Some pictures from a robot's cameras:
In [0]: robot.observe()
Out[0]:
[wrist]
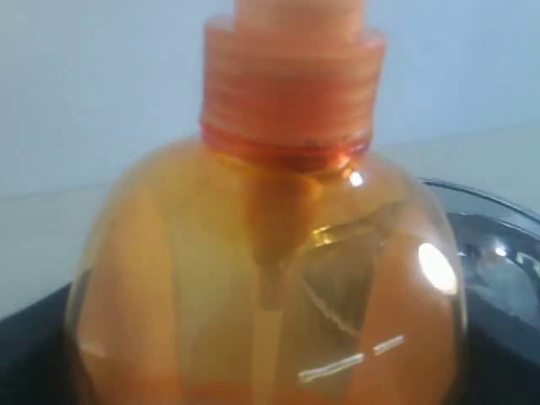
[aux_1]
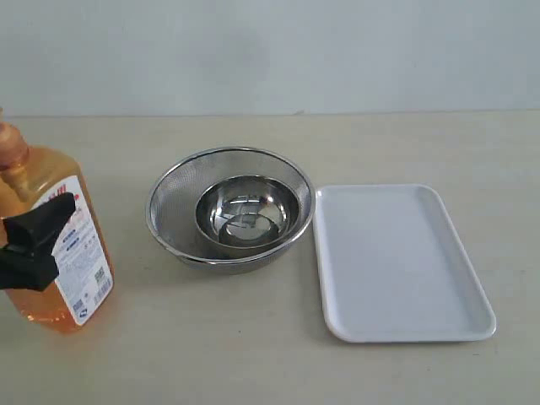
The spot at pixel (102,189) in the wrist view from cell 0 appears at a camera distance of 567 millimetres.
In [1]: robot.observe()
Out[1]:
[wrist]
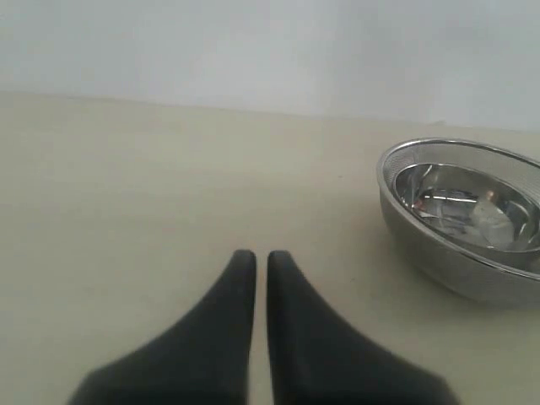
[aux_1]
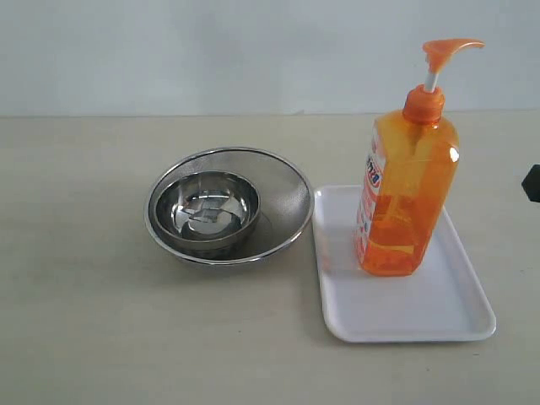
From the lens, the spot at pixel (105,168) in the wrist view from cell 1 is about 478 millimetres away.
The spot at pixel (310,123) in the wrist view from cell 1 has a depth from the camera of 651 millimetres.
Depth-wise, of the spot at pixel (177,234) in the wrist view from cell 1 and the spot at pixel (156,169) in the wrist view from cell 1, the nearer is the spot at pixel (177,234) in the wrist view from cell 1.
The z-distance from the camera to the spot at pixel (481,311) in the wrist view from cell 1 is 343 millimetres.
